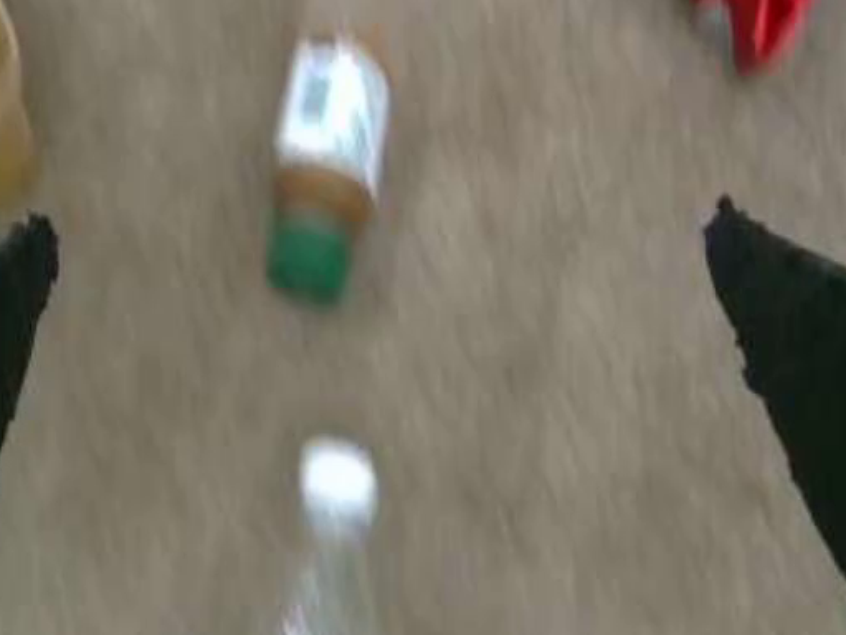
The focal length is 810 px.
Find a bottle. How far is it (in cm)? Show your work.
Position in the image: (337, 85)
Edges: (286, 86), (389, 100)
Size in the image = √((389 − 286)² + (100 − 86)²) = 104 px
Real size ≈ 5.3 cm
Distance = focal length × real size ÷ size in the image = 810 × 5.3 ÷ 104 = 41.3 cm
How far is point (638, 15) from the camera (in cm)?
46.6
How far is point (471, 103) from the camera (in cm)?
45.4
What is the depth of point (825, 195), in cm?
42.6
